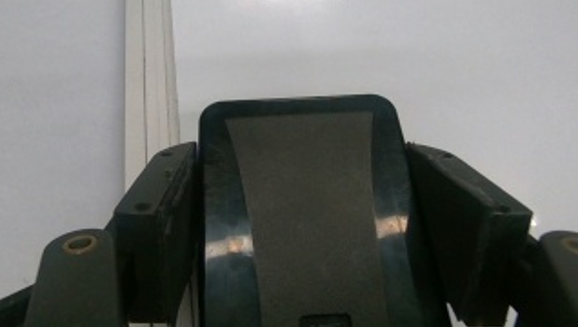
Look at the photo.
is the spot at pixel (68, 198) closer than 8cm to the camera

no

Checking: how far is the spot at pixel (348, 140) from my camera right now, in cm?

9.2cm

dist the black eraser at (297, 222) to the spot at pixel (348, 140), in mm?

24mm

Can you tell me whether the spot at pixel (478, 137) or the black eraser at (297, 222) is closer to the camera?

the black eraser at (297, 222)

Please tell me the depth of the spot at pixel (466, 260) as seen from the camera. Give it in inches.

3.0in

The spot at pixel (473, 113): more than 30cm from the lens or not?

no

